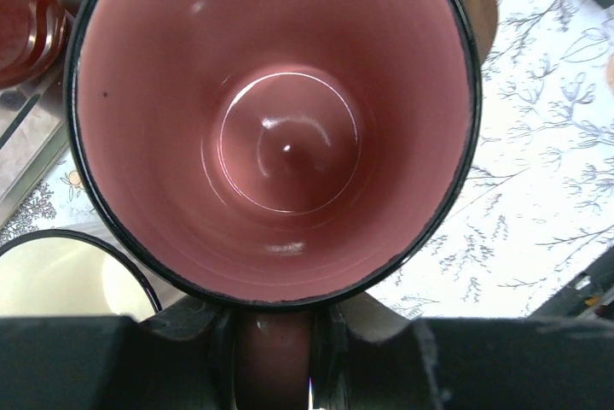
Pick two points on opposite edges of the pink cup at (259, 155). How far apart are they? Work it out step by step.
True size ≈ 8.6 cm
Opposite edges: (76, 155), (472, 155)
Apparent size = 472 - 76 = 396 px
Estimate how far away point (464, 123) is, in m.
0.076
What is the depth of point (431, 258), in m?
0.227
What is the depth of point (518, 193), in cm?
21.8
